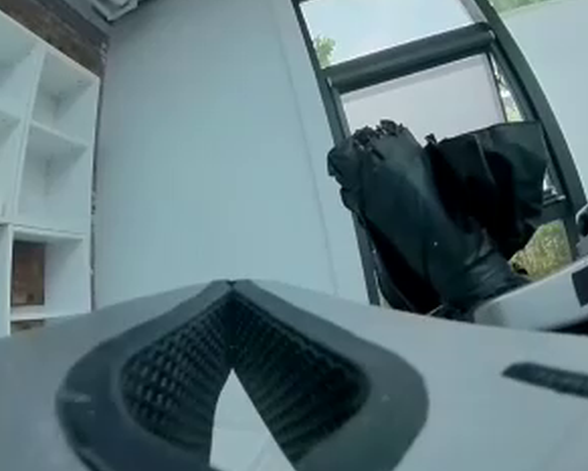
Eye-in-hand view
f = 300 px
For the spot at pixel (384, 209) versus the spot at pixel (152, 286), closer to the camera is the spot at pixel (384, 209).
The depth of the spot at pixel (453, 53) is one hundred thirty centimetres.
The distance between the lens and the spot at pixel (25, 263) is ninety-four centimetres.
The spot at pixel (63, 47) has a depth from the camera of one hundred eight centimetres.
From the viewpoint of this photo, the spot at pixel (273, 73) is one hundred eighteen centimetres away.
The distance from the camera to the spot at pixel (219, 17) is one hundred twenty-five centimetres.
